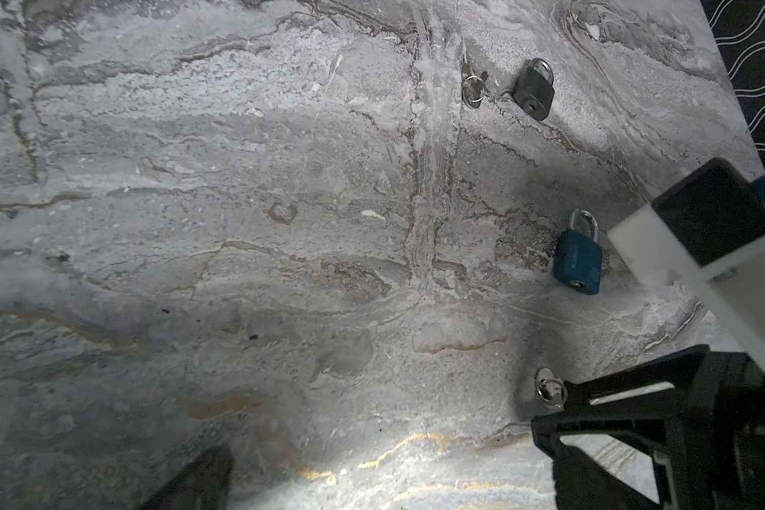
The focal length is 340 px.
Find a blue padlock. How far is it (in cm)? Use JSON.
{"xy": [578, 260], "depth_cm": 24.4}
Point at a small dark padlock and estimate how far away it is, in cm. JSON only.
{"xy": [534, 92], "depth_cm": 26.5}
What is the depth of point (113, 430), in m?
0.132
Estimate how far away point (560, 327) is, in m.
0.243
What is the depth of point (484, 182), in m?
0.241
